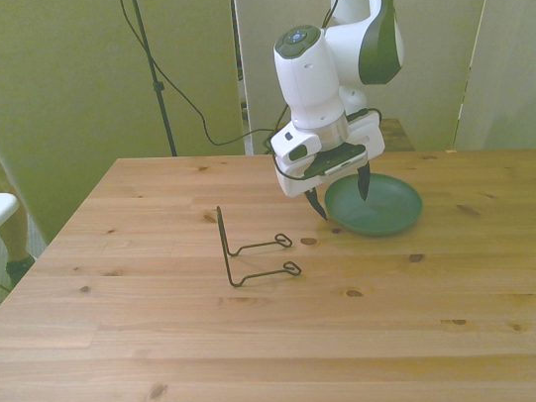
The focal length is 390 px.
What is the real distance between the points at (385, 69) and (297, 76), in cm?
14.2
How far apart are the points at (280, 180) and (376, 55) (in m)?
0.25
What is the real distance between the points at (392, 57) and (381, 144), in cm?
16.3
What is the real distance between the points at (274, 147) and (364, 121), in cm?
15.9
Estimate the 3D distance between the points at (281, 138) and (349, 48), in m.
0.18
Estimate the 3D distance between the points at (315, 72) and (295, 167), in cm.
17.3
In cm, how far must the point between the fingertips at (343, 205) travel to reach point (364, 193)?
4.7
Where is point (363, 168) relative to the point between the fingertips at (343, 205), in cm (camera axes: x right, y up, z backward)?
3.0, 7.1, 4.9
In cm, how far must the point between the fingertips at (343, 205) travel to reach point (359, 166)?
9.5
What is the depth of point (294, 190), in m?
0.68
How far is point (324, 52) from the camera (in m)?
0.54
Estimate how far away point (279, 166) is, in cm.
64.5
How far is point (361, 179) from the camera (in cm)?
72.8
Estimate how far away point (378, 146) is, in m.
0.69
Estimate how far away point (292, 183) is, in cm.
66.7
